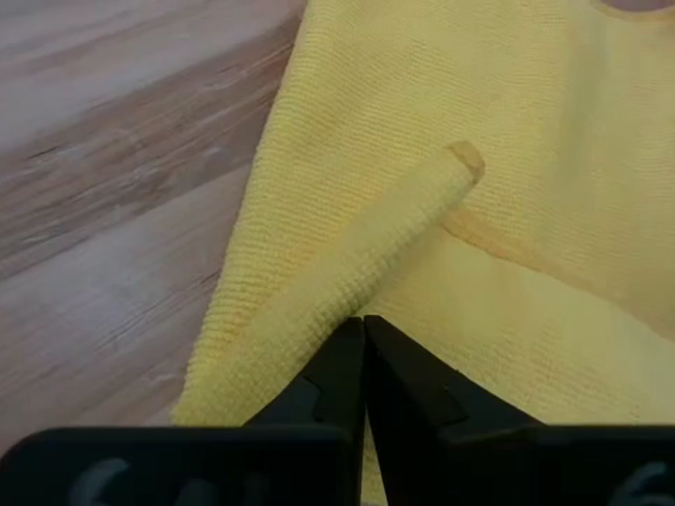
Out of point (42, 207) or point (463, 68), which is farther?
point (463, 68)

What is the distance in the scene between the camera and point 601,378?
0.443 ft

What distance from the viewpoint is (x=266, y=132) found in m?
0.132

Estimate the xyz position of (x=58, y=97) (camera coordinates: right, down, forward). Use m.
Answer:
(-0.075, -0.042, 0.118)

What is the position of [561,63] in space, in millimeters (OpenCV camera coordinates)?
(89, -75, 185)

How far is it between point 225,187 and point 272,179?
1.3 cm

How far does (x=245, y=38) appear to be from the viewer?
0.146m

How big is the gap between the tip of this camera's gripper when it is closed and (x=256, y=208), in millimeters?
44

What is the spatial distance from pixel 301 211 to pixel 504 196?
71mm

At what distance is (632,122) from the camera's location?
0.191 m

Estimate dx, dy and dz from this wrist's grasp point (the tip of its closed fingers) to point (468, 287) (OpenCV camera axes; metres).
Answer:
(0.033, -0.010, 0.027)

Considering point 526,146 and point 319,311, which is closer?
point 319,311

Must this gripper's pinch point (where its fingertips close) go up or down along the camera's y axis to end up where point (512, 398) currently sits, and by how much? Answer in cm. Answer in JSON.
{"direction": "down", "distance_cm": 1.9}

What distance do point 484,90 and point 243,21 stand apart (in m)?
0.089

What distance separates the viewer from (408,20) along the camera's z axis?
0.167 meters

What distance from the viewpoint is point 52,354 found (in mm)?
98

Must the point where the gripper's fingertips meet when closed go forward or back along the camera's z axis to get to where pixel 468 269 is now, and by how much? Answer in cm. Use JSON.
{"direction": "forward", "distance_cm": 2.9}

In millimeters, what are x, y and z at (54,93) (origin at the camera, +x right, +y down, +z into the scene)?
(-76, -43, 118)

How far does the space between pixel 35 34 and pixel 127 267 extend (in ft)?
0.237

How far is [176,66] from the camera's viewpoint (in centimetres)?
13.4

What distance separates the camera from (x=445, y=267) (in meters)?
0.136

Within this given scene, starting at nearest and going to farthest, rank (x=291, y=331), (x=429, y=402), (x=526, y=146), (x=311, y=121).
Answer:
(x=429, y=402) → (x=291, y=331) → (x=311, y=121) → (x=526, y=146)

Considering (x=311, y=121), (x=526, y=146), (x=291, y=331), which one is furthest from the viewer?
(x=526, y=146)

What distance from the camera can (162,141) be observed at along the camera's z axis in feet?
0.407

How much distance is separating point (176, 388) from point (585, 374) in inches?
4.48

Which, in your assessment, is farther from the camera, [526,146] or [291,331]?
[526,146]

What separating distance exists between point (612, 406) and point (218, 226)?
122 millimetres
